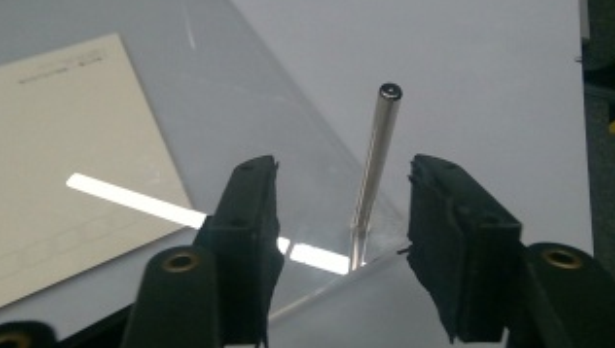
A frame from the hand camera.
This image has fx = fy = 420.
Measured from the camera, the closer of the spot at pixel column 403, row 343 and the spot at pixel column 246, row 294 is the spot at pixel column 246, row 294.
Comparing the spot at pixel column 92, row 164 with the spot at pixel column 355, row 269, the object at greater depth is the spot at pixel column 92, row 164.
Comparing the spot at pixel column 98, row 8 with the spot at pixel column 113, row 100, the nearer to the camera is the spot at pixel column 113, row 100.
The photo places the spot at pixel column 205, row 34 at a depth of 22.9 centimeters.
